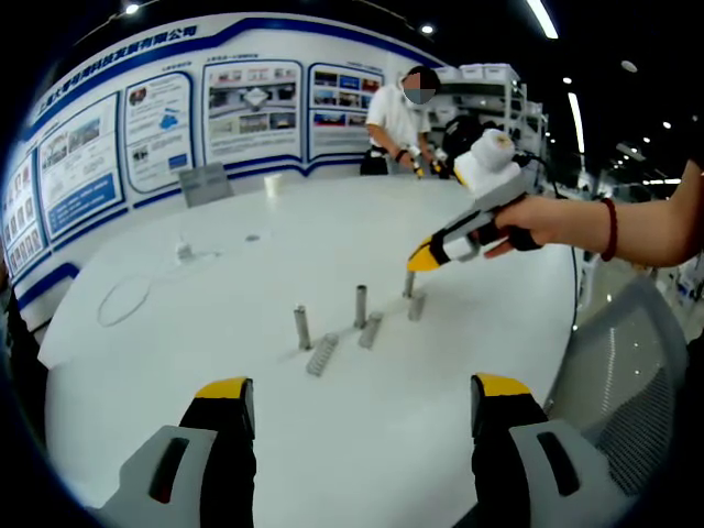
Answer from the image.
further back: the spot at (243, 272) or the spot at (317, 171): the spot at (317, 171)
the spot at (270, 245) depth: 48 cm
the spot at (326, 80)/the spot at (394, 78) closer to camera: the spot at (326, 80)
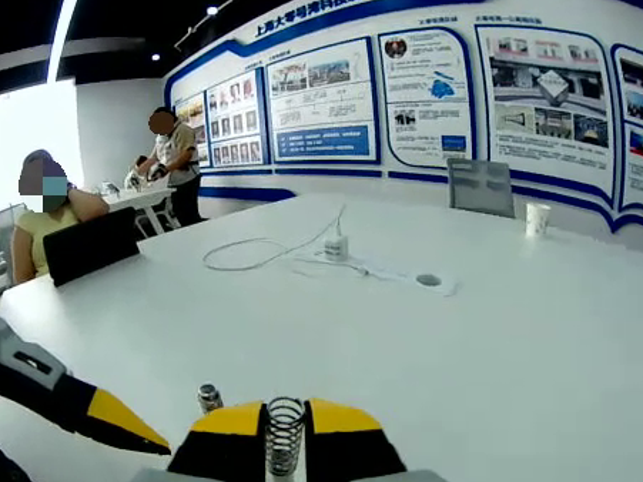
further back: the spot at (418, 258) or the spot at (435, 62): the spot at (435, 62)
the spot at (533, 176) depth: 160 cm
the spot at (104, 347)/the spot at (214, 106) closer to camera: the spot at (104, 347)
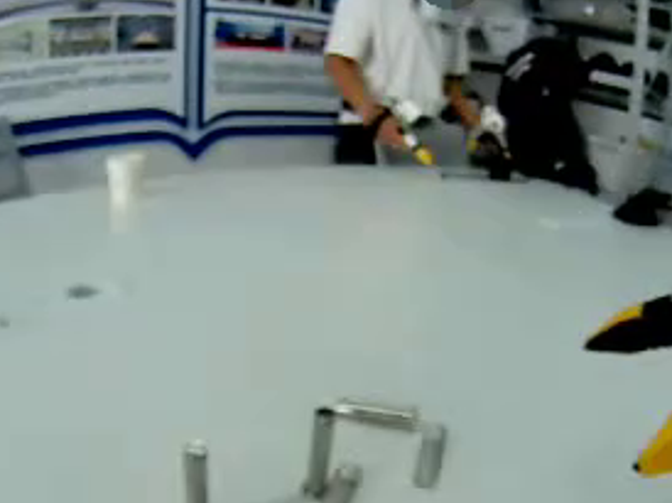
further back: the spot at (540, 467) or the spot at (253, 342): the spot at (253, 342)
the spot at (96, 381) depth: 36 cm
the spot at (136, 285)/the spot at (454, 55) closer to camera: the spot at (136, 285)
